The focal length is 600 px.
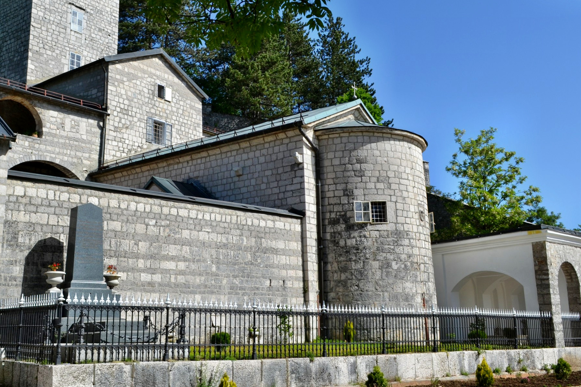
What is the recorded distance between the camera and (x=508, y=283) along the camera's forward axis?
28.4 m

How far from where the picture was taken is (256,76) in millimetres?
41728

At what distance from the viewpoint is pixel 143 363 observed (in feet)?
31.0

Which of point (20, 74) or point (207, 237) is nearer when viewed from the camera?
point (207, 237)

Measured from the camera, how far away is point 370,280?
1818 centimetres

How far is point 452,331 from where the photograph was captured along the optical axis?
1751 centimetres

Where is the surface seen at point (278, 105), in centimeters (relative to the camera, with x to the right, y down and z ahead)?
(-85, -620, 4205)

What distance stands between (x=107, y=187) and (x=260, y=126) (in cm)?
774

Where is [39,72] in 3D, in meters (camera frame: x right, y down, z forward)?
(-12.94, -6.24, 30.09)

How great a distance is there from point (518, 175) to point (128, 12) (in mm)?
29343

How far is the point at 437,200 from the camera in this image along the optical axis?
31805 mm

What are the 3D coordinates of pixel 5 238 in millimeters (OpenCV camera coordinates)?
(-5961, 952, 12299)

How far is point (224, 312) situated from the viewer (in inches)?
431

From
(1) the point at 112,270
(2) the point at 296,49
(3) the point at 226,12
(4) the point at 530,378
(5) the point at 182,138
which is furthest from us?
(2) the point at 296,49

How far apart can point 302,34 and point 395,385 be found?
38.4m

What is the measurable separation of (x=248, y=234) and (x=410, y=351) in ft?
18.6

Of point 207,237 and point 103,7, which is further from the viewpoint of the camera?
point 103,7

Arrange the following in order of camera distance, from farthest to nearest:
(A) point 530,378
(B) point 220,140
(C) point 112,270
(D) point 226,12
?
1. (B) point 220,140
2. (A) point 530,378
3. (C) point 112,270
4. (D) point 226,12

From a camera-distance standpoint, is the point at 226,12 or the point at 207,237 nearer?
the point at 226,12

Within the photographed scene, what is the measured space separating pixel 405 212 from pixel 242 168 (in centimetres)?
553

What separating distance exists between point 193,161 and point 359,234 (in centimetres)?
676

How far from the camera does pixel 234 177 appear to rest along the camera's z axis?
2037 cm

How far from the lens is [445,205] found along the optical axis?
3055 cm
